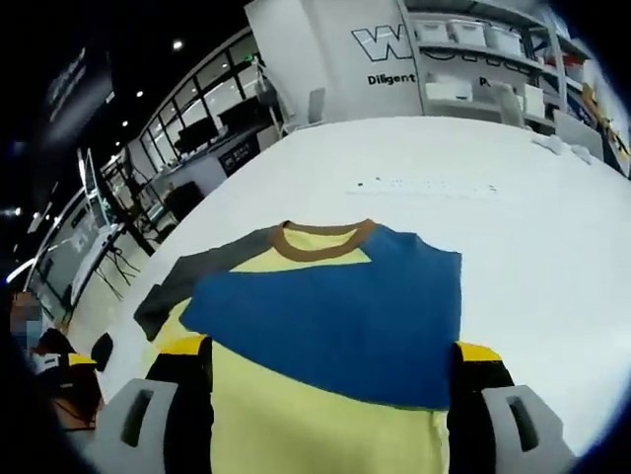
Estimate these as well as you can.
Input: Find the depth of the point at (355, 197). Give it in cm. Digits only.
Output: 31.3
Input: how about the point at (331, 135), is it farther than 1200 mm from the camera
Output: No.
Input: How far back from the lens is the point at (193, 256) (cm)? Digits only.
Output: 32.1
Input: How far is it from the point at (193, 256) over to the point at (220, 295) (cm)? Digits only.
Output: 15.1
